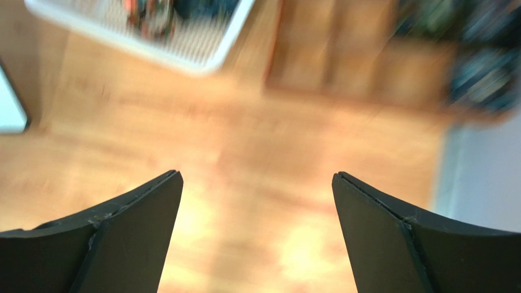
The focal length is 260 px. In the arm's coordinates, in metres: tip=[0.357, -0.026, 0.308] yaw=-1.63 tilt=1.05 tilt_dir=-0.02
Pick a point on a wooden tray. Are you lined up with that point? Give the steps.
Wooden tray: at (339, 60)
Going straight down, the gripper lands at: (271, 184)
Gap right in the image ≈ 0.118 m
Gap up in the image ≈ 0.204 m
Image right, in the arm's axes = (cos(yaw), sin(yaw)) = (cos(-1.63), sin(-1.63)) = (-0.059, -0.998)
Image up, in the arm's axes = (-sin(yaw), cos(yaw)) = (0.998, -0.059)
Move = gap right × image right + gap up × image up = 0.118 × (-0.059, -0.998) + 0.204 × (0.998, -0.059) = (0.197, -0.130) m
Goal = tip + move = (0.357, -0.026) + (0.197, -0.130) = (0.554, -0.156) m
Distance to move = √(0.197² + (-0.130)²) = 0.236 m
Lined up (within 0.02 m)? 0.236 ≥ 0.02, so no
